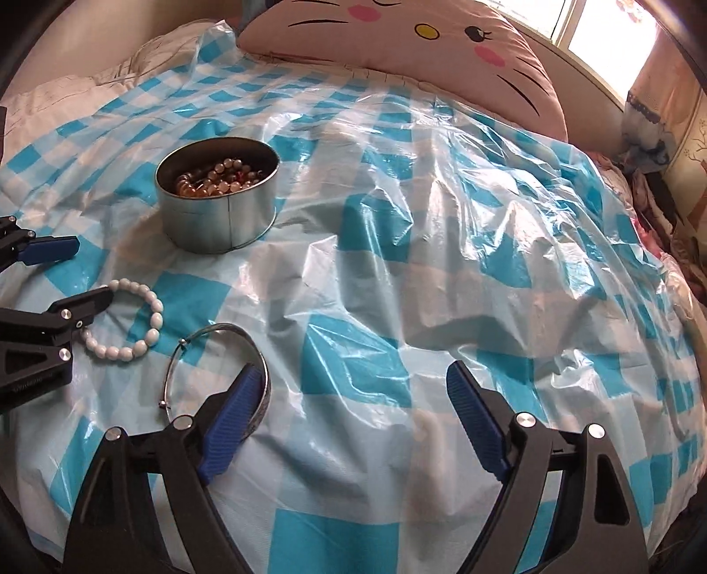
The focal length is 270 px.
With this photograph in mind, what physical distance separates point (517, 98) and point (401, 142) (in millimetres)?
616

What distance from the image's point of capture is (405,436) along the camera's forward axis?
0.107m

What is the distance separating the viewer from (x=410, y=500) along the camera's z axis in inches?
3.55

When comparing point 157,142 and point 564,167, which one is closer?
point 157,142

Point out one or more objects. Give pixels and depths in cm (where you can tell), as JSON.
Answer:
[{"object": "crinkled checked plastic sheet", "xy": [442, 247], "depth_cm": 19.3}, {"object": "metal bangle", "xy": [220, 375]}]

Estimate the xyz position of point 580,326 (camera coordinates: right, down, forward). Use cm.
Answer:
(19.4, 2.6, 17.4)

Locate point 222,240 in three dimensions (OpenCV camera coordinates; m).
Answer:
(-0.091, -0.038, 0.168)

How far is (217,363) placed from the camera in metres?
0.121

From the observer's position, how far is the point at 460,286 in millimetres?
179

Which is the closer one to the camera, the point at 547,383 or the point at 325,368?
the point at 325,368

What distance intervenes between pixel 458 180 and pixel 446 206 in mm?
69

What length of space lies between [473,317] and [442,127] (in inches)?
16.49

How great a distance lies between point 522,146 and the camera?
0.471m

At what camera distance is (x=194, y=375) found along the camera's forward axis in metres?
0.114

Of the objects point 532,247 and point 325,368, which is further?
point 532,247

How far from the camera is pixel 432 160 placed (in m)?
0.264

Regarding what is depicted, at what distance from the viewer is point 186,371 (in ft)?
0.373

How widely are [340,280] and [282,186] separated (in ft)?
0.388
